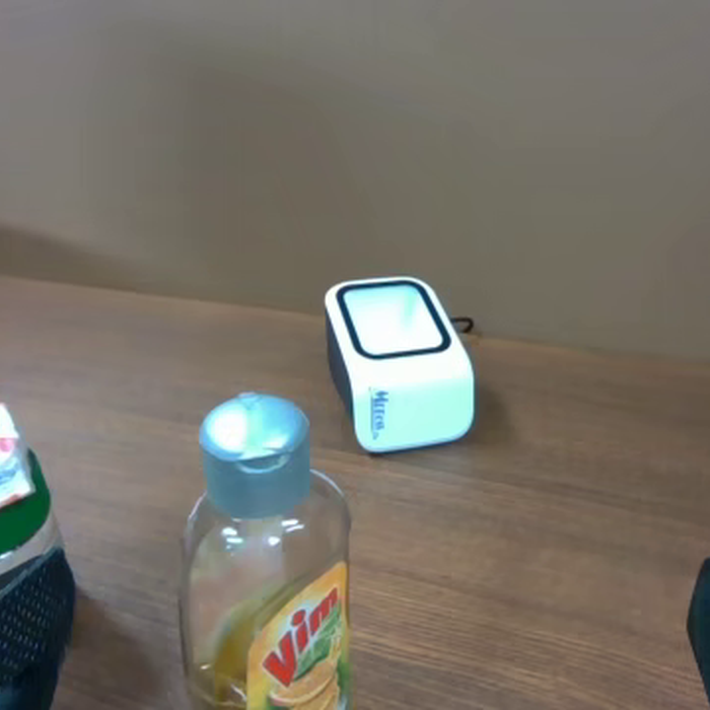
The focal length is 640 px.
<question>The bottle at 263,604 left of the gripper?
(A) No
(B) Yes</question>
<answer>B</answer>
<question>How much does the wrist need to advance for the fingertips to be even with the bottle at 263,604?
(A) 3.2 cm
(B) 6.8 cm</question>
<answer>B</answer>
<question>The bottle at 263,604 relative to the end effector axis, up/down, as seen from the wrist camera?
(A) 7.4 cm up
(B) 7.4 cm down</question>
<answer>B</answer>
